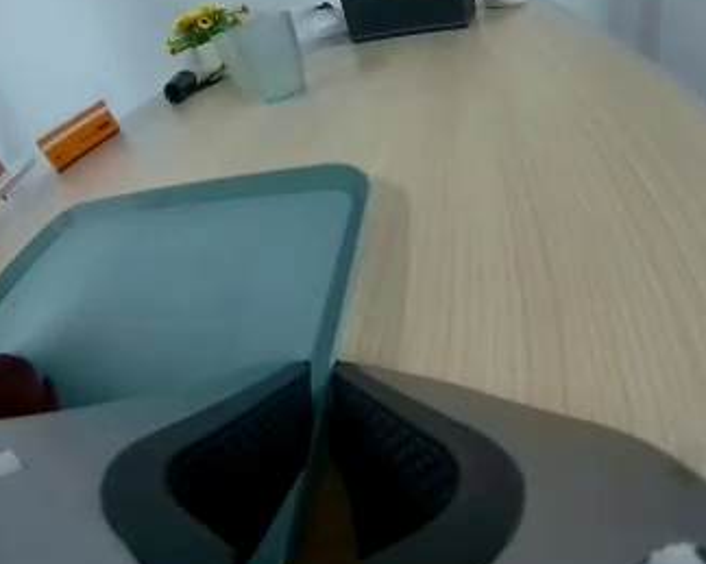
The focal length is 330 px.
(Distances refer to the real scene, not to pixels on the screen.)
dist the point at (151, 109) to the point at (447, 234)? No need to be exact. 29 inches
Is the point at (452, 305) more distant from the camera than 2 inches? True or false? true
The point at (38, 194) — depth? No need to be exact. 17 inches
Could you work out the distance between the point at (425, 440) and the point at (284, 120)? No need to be exact. 13 inches
distance camera the point at (425, 440)
No need to be exact. 3 inches
Estimate the distance that separates the point at (480, 212) and the point at (452, 305). No need to be exact. 2 inches
